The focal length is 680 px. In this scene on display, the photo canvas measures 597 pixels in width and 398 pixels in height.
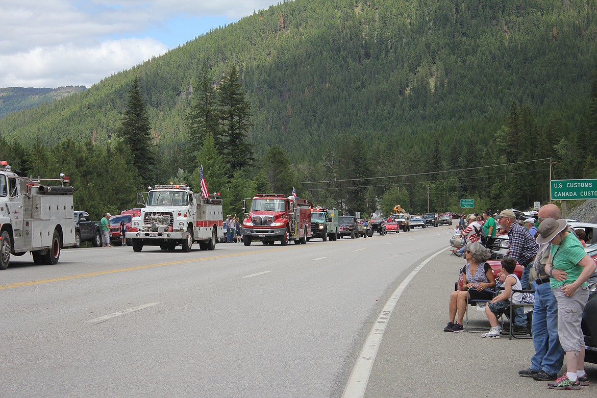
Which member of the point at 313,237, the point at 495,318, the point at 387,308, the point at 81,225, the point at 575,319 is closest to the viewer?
the point at 575,319

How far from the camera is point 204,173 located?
246ft

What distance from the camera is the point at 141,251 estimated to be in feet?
101

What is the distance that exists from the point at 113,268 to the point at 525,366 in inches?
560

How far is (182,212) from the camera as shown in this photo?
29.2m

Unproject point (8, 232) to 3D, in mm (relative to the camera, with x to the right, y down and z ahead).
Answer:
(-7922, 913, 18484)

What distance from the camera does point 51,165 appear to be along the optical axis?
206 feet

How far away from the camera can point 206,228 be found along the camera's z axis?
31.9m

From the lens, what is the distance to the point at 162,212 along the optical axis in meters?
28.8

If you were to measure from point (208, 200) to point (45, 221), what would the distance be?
12.1 m

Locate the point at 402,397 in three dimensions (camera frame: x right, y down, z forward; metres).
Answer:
(0.97, 1.86, 6.33)

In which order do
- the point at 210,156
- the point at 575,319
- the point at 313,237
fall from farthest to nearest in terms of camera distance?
the point at 210,156, the point at 313,237, the point at 575,319

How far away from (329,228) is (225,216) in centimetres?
2148

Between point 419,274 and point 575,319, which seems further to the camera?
point 419,274

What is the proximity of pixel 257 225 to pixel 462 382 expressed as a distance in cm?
3310

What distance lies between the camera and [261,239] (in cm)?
4031

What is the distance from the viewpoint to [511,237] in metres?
11.8

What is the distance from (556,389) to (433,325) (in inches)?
159

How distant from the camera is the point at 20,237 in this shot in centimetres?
1925

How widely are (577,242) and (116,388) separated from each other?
483 cm

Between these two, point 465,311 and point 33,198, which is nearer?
point 465,311

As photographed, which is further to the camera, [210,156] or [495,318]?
[210,156]

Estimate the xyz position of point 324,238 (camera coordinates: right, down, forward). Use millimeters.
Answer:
(2018, 3036, 51969)
